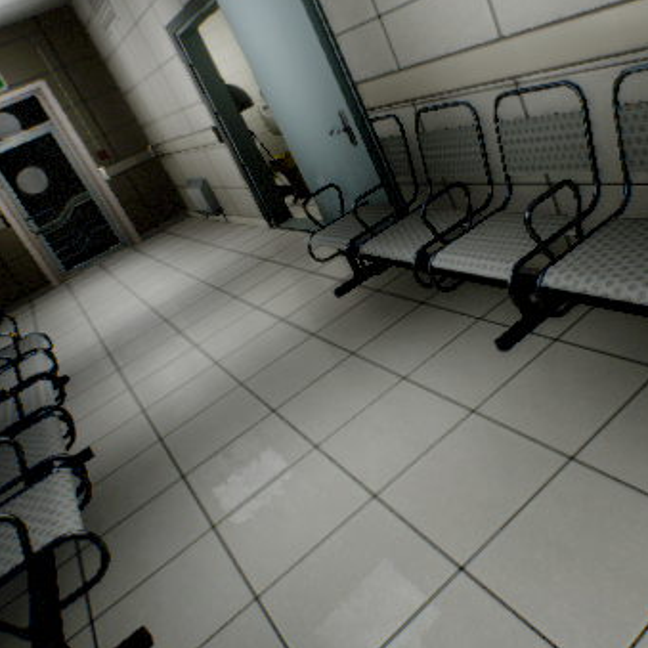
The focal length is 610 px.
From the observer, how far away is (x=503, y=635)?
158 cm

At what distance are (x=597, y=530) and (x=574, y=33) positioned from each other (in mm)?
1704

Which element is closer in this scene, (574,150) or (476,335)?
(574,150)

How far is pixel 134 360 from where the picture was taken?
4802 mm

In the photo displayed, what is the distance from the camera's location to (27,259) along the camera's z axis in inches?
352

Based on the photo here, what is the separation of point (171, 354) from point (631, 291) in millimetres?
3448

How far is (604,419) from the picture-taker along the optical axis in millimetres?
2011

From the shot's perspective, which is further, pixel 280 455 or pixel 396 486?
pixel 280 455

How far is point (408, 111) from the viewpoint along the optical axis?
10.9 feet

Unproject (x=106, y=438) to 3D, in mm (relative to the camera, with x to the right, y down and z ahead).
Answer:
(-1228, 637, 3795)

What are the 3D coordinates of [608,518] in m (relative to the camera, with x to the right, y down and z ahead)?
(0.81, 0.54, 1.70)

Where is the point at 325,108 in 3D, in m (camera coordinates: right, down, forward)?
(0.02, -1.35, 3.70)

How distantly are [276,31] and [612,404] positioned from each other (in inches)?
117

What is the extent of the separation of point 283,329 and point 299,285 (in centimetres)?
69

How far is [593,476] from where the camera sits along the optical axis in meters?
1.84

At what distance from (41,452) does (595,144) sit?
2.63 meters

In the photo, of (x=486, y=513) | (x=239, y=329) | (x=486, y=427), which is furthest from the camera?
(x=239, y=329)

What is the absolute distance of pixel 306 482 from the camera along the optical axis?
2517mm

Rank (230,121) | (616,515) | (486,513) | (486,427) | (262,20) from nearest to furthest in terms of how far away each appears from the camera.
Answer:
1. (616,515)
2. (486,513)
3. (486,427)
4. (262,20)
5. (230,121)

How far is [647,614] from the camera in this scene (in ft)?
4.73

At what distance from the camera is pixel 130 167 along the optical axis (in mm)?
9183

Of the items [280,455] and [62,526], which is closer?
[62,526]

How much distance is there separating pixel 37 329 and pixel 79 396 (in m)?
3.01
